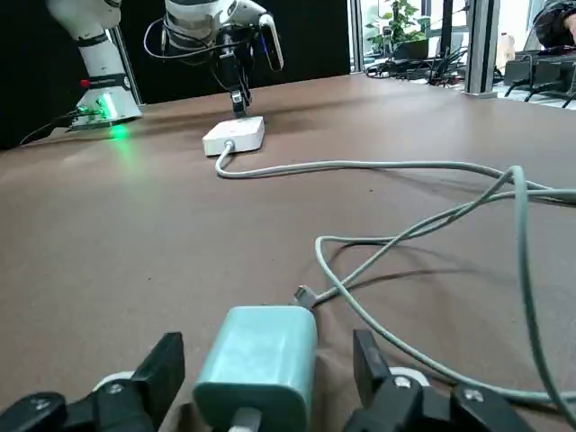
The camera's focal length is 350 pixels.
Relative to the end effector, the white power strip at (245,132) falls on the left.
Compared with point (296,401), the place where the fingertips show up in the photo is higher.
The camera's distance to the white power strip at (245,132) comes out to 21.1 inches.
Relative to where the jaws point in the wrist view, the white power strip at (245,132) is 5.5 inches up.
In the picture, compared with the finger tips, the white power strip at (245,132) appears higher.
